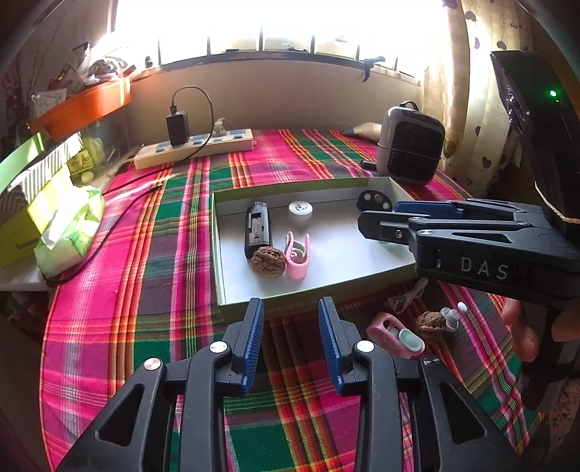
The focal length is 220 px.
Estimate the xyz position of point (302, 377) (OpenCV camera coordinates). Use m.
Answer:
(0.009, 0.094, 0.142)

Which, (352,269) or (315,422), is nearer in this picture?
(315,422)

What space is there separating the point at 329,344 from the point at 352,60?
0.69 metres

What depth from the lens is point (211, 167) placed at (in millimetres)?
352

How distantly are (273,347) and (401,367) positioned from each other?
0.11 m

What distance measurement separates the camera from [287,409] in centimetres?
12.5

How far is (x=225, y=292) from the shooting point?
0.608ft

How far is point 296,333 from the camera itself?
16.7 cm

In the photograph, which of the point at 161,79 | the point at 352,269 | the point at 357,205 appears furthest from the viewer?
the point at 161,79

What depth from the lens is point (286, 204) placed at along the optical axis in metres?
0.27

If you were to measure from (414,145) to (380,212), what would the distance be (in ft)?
0.85

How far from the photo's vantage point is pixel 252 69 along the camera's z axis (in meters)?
0.44

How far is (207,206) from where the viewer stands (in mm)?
272

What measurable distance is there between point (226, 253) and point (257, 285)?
0.05 meters

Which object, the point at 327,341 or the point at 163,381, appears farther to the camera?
the point at 327,341

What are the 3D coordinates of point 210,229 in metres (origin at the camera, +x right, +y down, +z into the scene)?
(-0.091, -0.020, 0.242)

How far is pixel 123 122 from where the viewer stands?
0.40 meters

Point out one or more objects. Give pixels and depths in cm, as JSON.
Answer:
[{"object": "white cap", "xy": [300, 211], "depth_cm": 24.1}, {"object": "walnut", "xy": [268, 261], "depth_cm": 18.5}, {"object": "charger", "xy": [177, 127], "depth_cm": 35.1}, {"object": "pink clip", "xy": [298, 256], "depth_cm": 20.8}, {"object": "small grey heater", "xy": [411, 143], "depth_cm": 29.3}, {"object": "black block", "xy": [258, 229], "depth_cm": 21.4}]
